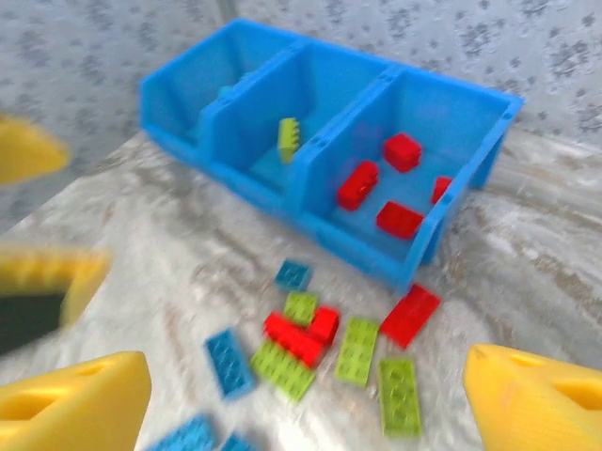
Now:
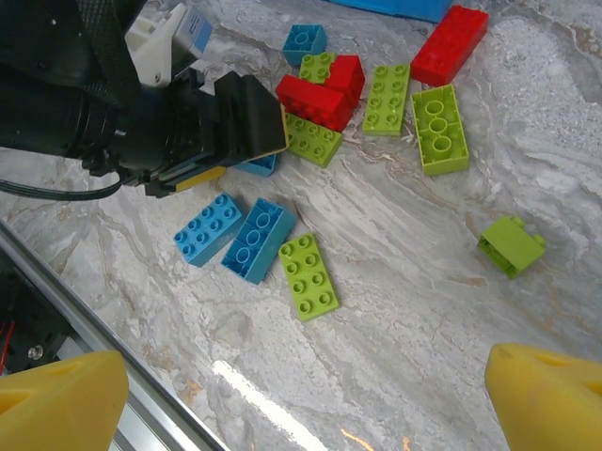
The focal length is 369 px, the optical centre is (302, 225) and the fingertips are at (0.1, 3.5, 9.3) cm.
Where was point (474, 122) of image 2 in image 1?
[426, 390]
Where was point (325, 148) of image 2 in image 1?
[300, 387]
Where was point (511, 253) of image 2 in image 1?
out of view
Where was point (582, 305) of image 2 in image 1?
out of view
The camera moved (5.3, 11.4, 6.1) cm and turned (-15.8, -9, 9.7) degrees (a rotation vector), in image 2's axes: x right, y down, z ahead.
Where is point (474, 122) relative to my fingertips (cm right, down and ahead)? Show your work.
Same point in image 1: (426, 390)
Lens distortion: small
With the camera's turn undone = (426, 390) rotated by (15.8, 9, -9.7) degrees = (501, 259)
Parallax in y = 259 − 122 = 137 px
Pixels from centre = 259 − 225 = 34 px
Depth = (focal length × move down − pixels from centre × move ahead) ÷ parallax = (369 × 11.4 − 34 × 6.1) ÷ 137 = (4206.6 − 207.4) ÷ 137 = 3999.2 ÷ 137 = 29.2 cm
Right of the camera ≈ 13.8 cm
Down from the camera ≈ -8.3 cm
From the fingertips = (right, down, depth) − fingertips = (13.8, -8.3, 29.2) − (0.1, 3.5, 9.3) = (13.7, -11.8, 19.9) cm
Between the fingers? no
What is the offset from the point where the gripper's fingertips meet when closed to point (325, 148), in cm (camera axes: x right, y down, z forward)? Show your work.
Same point in image 1: (300, 387)
Lens distortion: small
With the camera's turn undone = (300, 387) rotated by (15.8, 9, -9.7) degrees = (374, 272)
Parallax in y = 272 − 148 = 124 px
Pixels from centre = 272 − 225 = 47 px
Depth = (focal length × move down − pixels from centre × move ahead) ÷ parallax = (369 × 11.4 − 47 × 6.1) ÷ 124 = (4206.6 − 286.7) ÷ 124 = 3919.9 ÷ 124 = 31.6 cm
Right of the camera = (x − centre x) × depth ÷ focal length = (325 − 302) × 31.6 ÷ 369 = 2.0 cm
Down from the camera = (y − centre y) × depth ÷ focal length = (148 − 225) × 31.6 ÷ 369 = -6.6 cm
From the fingertips = (right, down, depth) − fingertips = (2.0, -6.6, 31.6) − (0.1, 3.5, 9.3) = (1.9, -10.1, 22.3) cm
Between the fingers? no
